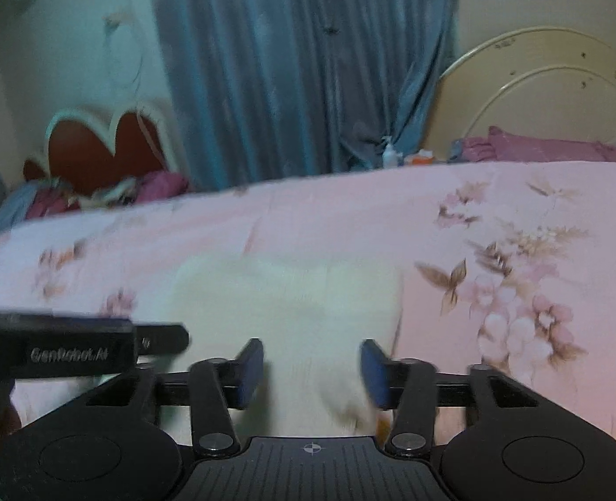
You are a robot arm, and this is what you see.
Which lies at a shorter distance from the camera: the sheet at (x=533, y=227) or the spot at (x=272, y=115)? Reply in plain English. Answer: In the depth comparison of the sheet at (x=533, y=227) and the spot at (x=272, y=115), the closer one is the sheet at (x=533, y=227).
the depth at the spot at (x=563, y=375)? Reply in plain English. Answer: In camera coordinates, the spot at (x=563, y=375) has a depth of 6.2 inches.
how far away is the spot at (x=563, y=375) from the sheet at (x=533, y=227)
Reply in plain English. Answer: As the crow flies, the sheet at (x=533, y=227) to the spot at (x=563, y=375) is 7.2 inches.
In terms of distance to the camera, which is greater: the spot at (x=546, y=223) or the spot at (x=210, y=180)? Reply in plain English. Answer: Between the spot at (x=210, y=180) and the spot at (x=546, y=223), the one that lies farther from the camera is the spot at (x=210, y=180).
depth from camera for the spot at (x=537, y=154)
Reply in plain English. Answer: The camera sees the spot at (x=537, y=154) at a depth of 43.7 inches.
